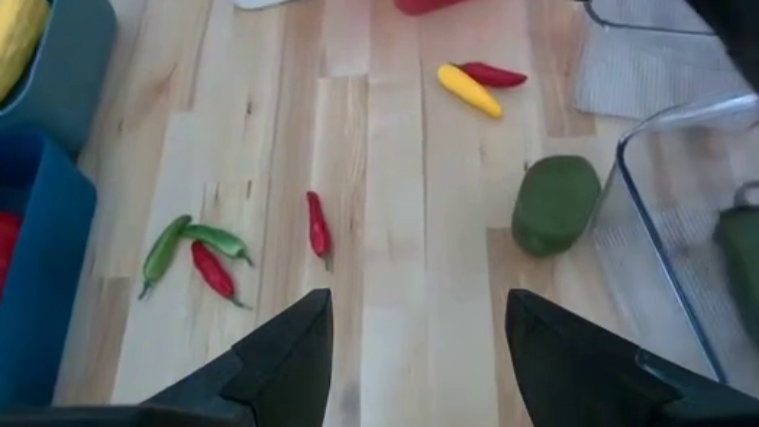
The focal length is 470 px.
Q1. Looking down the gripper's axis, how far ahead of the tips is the small red chili seen at (x=496, y=77)?
[A] 93.0 centimeters [B] 29.9 centimeters [C] 52.7 centimeters
A1. B

Q2. Sideways and up-down adjustment to point the claw at the small red chili seen at (x=496, y=77)?
[A] right by 8.4 centimeters, up by 4.4 centimeters [B] left by 8.4 centimeters, up by 4.4 centimeters [C] right by 8.4 centimeters, down by 4.4 centimeters [D] left by 8.4 centimeters, down by 4.4 centimeters
A2. A

Q3. Which is the closer one to the gripper tips, the round green vegetable seen at (x=561, y=188) or the green chili seen at (x=161, y=254)?
[A] the green chili [B] the round green vegetable
A3. B

